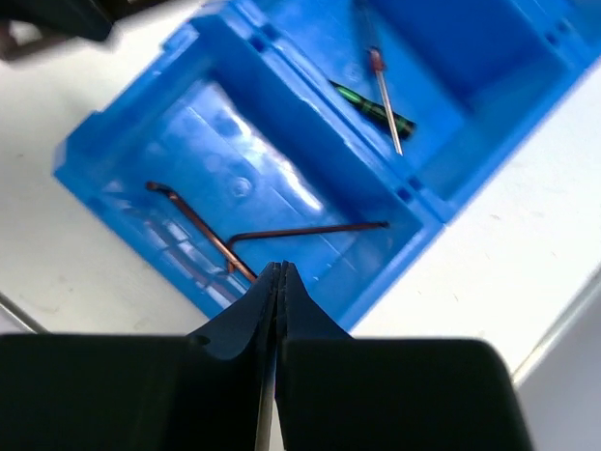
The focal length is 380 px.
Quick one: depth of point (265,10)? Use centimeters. 33.7 cm
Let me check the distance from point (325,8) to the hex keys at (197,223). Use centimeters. 23.0 cm
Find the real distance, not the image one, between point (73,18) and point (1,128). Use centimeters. 24.9 cm
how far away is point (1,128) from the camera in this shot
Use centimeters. 32.1 cm
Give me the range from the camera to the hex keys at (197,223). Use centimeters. 33.6 cm
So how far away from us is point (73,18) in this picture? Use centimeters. 14.1 cm
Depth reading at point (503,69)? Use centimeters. 30.4 cm
